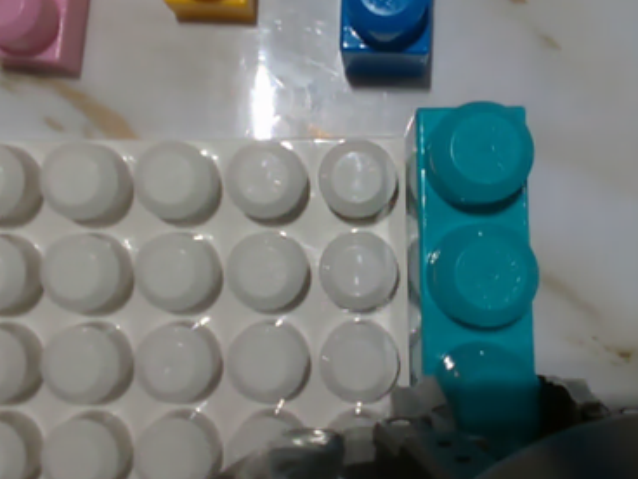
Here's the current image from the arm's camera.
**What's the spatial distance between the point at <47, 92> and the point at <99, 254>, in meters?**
0.078 meters

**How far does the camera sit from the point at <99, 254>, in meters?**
0.277 meters

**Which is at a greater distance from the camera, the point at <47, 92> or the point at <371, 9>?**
The point at <47, 92>

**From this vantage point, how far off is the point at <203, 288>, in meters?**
0.275 meters

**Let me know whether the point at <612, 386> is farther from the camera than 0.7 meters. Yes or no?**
No

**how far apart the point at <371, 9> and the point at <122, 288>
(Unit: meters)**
0.130 meters

